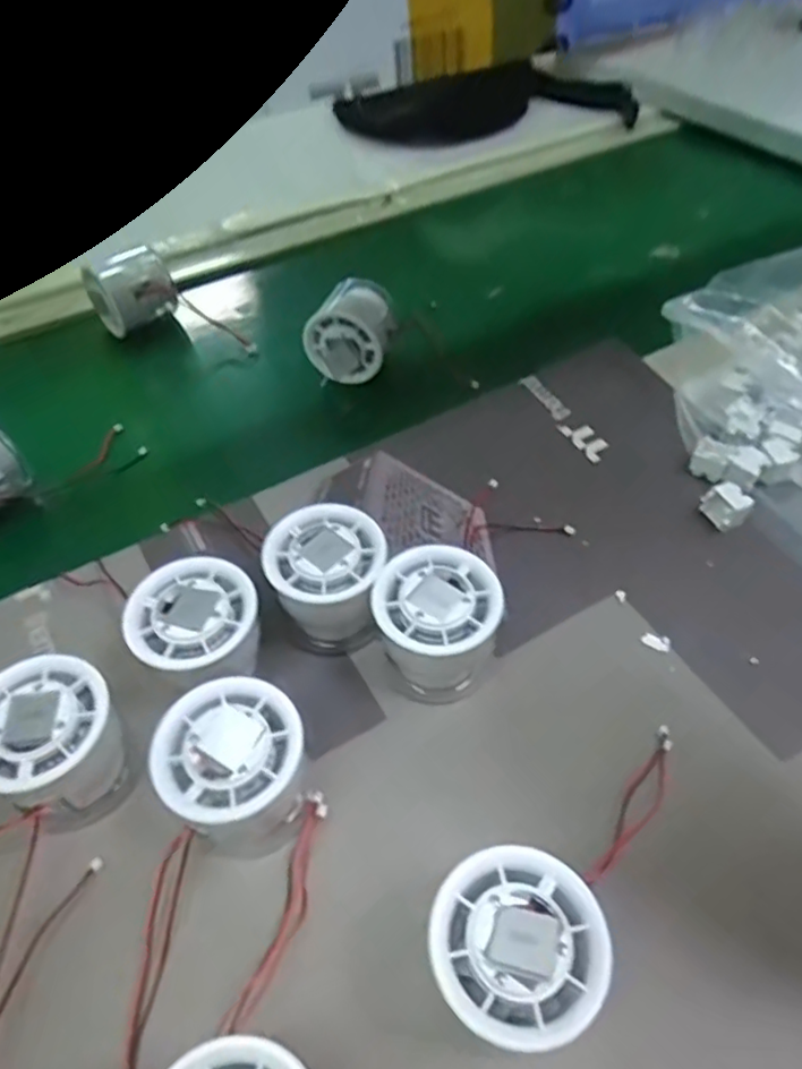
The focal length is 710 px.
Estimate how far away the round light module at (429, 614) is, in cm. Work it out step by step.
Edges: (437, 544), (437, 704)
Real size ≈ 7.6 cm
Size in pixels = 704 - 544 = 160 px
Distance = focal length × real size / size in pixels = 710 × 7.6 / 160 = 33.7 cm
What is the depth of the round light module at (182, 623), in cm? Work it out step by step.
Edges: (120, 622), (259, 622)
Real size ≈ 6.6 cm
Size in pixels = 259 - 120 = 139 px
Distance = focal length × real size / size in pixels = 710 × 6.6 / 139 = 33.7 cm
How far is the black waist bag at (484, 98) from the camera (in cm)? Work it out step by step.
Edges: (336, 119), (631, 90)
Real size ≈ 32.6 cm
Size in pixels = √((631 - 336)² + (119 - 90)²) = 296 px
Distance = focal length × real size / size in pixels = 710 × 32.6 / 296 = 78.2 cm
